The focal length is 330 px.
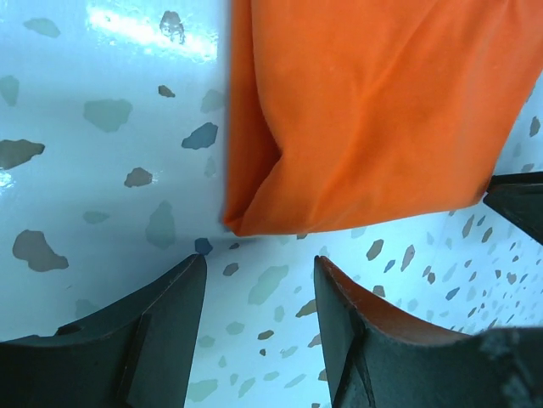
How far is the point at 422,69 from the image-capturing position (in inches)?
6.30

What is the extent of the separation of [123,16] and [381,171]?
120mm

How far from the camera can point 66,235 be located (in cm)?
12.0

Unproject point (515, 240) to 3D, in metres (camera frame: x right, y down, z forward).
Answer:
(0.239, 0.033, 0.328)

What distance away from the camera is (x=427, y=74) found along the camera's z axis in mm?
161

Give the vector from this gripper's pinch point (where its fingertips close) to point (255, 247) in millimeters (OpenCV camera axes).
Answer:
(-2, -4, 18)

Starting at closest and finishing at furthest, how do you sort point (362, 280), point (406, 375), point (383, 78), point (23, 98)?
point (406, 375)
point (23, 98)
point (383, 78)
point (362, 280)

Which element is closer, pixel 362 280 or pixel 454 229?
pixel 362 280

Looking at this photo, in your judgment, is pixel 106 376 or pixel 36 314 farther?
pixel 36 314

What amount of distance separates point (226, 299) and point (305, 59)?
11.7cm

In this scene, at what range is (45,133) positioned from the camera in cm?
10.7

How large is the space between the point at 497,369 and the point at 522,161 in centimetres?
31.5

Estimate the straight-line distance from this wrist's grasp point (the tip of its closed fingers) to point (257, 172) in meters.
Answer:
0.040

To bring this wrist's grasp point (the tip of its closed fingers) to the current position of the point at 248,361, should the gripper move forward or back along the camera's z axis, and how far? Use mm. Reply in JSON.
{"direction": "forward", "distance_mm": 42}

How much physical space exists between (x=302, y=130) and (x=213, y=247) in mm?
67

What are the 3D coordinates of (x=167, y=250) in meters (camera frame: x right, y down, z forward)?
(-0.047, 0.019, 0.142)

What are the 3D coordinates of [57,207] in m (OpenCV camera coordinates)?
(-0.078, 0.000, 0.116)

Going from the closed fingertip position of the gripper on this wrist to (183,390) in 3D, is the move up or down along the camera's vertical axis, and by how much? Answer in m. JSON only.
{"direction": "down", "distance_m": 0.038}

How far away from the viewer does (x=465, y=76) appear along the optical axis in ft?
0.555

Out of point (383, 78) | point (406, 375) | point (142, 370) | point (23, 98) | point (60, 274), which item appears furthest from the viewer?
point (383, 78)

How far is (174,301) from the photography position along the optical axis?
9.9cm

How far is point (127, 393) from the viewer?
68 millimetres

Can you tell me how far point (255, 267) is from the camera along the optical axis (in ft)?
0.558

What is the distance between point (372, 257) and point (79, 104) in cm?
18.2

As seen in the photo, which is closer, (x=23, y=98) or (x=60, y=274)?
(x=23, y=98)

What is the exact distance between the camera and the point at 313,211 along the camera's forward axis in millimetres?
144

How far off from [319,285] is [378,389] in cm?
6.8
